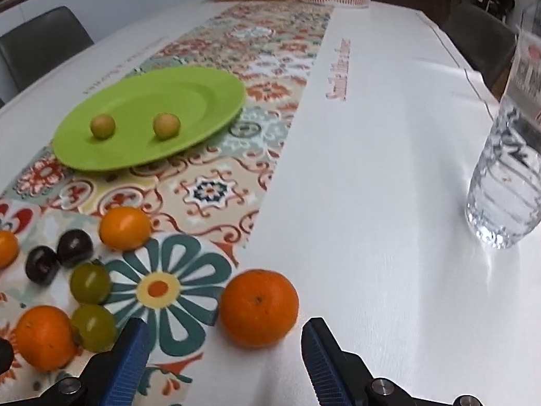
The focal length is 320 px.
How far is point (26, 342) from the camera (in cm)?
14.9
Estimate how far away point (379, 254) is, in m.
0.194
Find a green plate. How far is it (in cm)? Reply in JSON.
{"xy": [168, 92], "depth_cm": 36.5}
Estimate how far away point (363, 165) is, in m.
0.248
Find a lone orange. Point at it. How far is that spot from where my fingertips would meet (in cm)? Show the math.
Where the fingertips would meet: at (228, 325), depth ≈ 12.9 cm
Lone orange: at (259, 307), depth ≈ 14.8 cm
Forward = object depth − fingertip depth = 14.8 − 12.9 = 1.9 cm
Right of the fingertips ≈ 1.5 cm
Down from the fingertips ≈ -0.3 cm
Distance = √(forward² + right² + down²) = √(1.9² + 1.5² + (-0.3)²) = 2.4 cm
